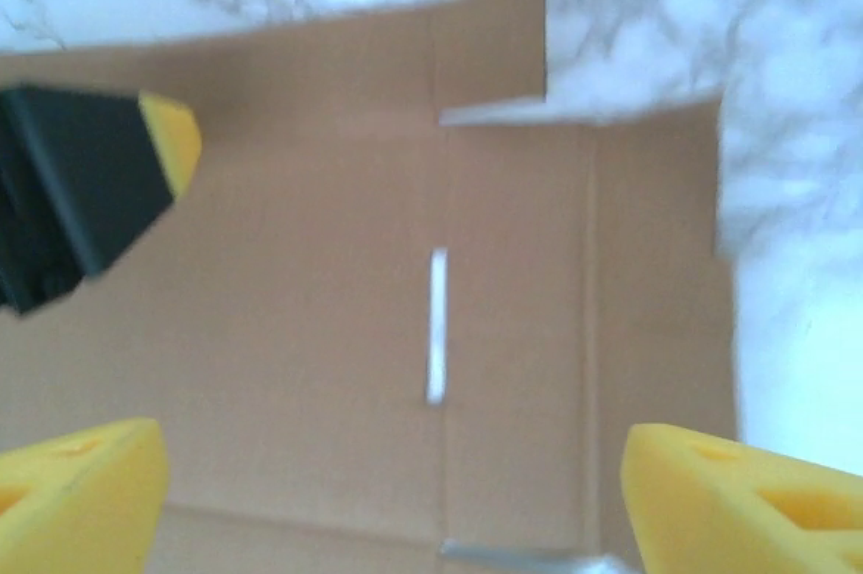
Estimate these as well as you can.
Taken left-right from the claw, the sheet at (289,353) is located 1.7 in to the left.
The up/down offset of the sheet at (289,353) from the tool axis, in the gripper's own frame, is 3.0 in down.
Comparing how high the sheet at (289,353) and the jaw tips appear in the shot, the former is higher.
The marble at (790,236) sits 6.8 in from the gripper's fingertips.
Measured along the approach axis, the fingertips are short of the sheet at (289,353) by 4.9 in.
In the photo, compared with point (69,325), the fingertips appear lower.
